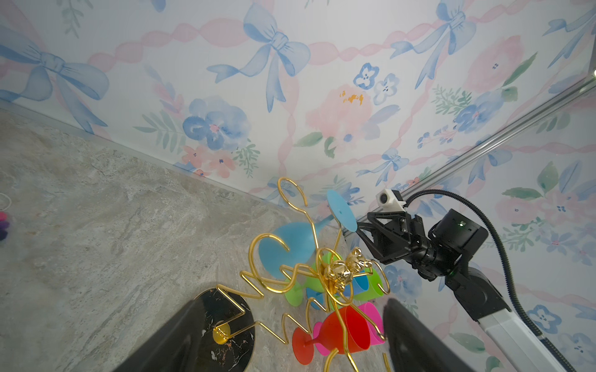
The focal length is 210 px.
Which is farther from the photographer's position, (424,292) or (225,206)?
(424,292)

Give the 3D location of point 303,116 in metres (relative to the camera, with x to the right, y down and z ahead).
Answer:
(0.027, -0.183, 0.546)

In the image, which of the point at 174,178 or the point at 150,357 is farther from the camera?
the point at 174,178

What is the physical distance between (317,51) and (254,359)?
1.996 feet

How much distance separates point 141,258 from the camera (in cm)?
37.7

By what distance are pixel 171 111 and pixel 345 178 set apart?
22.62 inches

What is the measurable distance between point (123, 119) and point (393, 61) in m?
0.617

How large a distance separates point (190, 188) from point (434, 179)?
92.1 cm

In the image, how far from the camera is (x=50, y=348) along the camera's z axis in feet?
0.847

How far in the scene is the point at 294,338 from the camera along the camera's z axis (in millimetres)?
515

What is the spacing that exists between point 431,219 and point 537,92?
492mm

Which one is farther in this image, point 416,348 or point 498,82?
point 498,82

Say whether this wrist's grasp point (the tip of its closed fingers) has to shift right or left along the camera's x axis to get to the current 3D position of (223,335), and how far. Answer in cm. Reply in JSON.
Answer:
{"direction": "left", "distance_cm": 12.7}

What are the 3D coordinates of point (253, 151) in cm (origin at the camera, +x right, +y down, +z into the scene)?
(-11.2, -10.5, 59.0)

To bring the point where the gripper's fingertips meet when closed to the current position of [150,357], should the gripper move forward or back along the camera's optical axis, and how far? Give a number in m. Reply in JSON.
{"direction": "back", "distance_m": 0.032}

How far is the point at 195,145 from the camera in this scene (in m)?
0.529

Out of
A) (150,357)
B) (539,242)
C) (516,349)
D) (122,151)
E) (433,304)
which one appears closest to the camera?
(150,357)

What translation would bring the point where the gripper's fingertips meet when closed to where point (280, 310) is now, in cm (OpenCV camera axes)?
(-3.2, 23.2, 43.6)

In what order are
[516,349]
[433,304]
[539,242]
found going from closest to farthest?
1. [516,349]
2. [539,242]
3. [433,304]

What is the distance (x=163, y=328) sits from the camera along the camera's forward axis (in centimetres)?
7.4

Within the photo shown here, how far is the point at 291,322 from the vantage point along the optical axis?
21.09 inches

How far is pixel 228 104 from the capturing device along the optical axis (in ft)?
1.556

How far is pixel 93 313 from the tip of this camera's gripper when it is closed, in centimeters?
37.0

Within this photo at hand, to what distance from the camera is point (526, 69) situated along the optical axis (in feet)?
1.939

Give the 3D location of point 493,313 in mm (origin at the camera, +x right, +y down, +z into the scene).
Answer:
(344, 196, 357)

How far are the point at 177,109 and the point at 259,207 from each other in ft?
1.134

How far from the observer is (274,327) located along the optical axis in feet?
1.615
